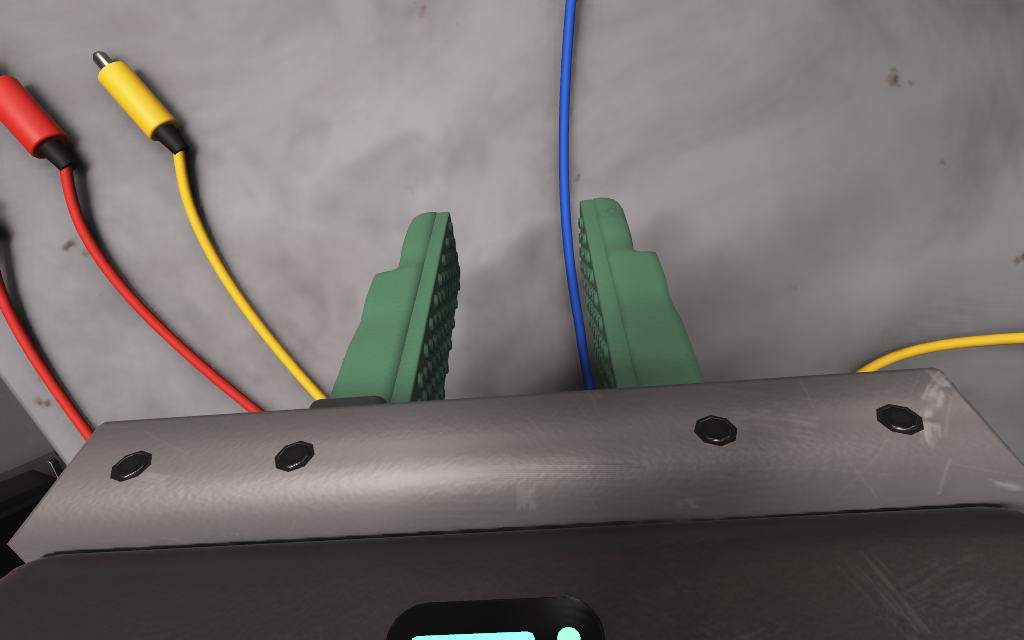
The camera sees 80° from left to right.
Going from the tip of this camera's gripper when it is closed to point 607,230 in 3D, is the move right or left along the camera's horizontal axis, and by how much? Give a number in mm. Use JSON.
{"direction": "right", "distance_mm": 20}

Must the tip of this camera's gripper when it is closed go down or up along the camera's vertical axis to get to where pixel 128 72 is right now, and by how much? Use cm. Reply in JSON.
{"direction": "up", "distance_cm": 7.0}

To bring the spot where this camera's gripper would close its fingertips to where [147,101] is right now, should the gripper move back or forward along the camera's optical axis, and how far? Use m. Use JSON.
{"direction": "forward", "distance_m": 0.062}

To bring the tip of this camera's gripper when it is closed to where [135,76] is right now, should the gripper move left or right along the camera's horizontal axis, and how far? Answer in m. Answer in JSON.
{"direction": "left", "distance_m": 0.142}

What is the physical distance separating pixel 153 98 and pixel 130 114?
0.033 feet

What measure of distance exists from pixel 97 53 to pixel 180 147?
0.148 ft

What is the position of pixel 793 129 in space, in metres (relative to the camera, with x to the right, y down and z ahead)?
(0.111, -0.075, 0.239)

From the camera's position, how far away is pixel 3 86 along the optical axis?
222 millimetres

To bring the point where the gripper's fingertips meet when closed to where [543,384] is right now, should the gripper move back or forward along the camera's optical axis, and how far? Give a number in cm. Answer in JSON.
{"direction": "forward", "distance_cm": 8.1}

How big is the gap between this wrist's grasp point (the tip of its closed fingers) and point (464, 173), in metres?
0.086

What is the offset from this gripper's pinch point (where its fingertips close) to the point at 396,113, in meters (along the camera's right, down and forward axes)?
(-0.046, -0.059, 0.074)

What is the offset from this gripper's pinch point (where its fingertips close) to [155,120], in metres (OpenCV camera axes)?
(-0.133, -0.052, 0.061)

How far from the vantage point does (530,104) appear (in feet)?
0.777

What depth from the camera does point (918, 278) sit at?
243mm

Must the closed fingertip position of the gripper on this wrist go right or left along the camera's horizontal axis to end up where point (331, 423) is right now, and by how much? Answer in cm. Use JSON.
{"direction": "left", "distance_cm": 2.5}

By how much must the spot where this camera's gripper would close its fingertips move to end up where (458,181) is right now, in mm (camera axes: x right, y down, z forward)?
(-23, -33, 76)

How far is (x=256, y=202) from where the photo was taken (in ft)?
0.780

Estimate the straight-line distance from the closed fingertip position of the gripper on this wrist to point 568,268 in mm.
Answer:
78

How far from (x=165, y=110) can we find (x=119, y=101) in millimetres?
16

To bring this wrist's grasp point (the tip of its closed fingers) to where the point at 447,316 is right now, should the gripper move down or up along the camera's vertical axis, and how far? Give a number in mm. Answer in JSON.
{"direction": "down", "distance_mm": 21}
